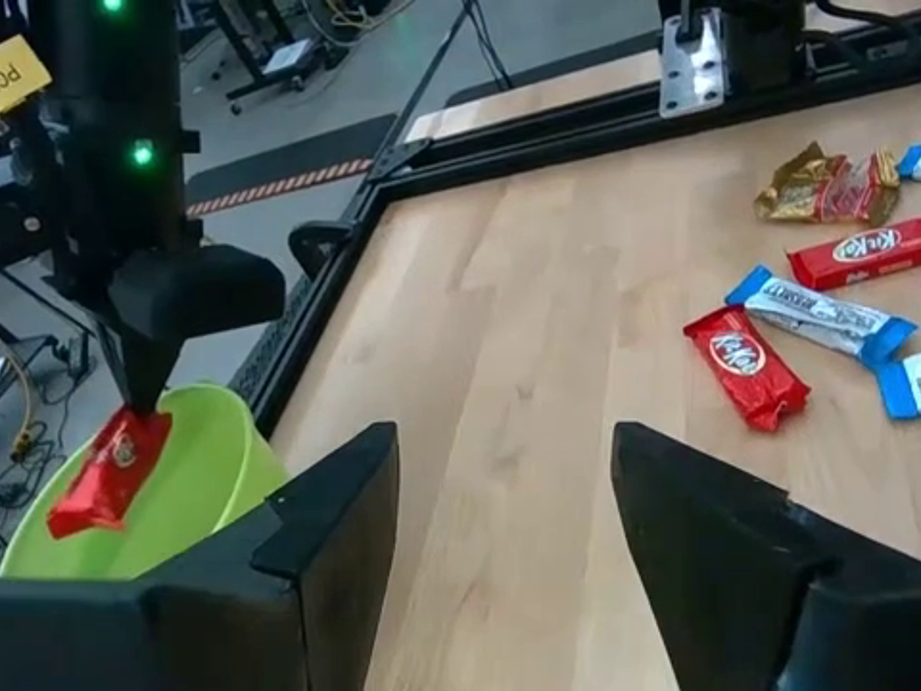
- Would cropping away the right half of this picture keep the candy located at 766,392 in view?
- No.
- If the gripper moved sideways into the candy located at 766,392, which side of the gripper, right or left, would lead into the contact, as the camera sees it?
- Right.
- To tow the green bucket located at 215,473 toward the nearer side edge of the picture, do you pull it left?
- Yes.
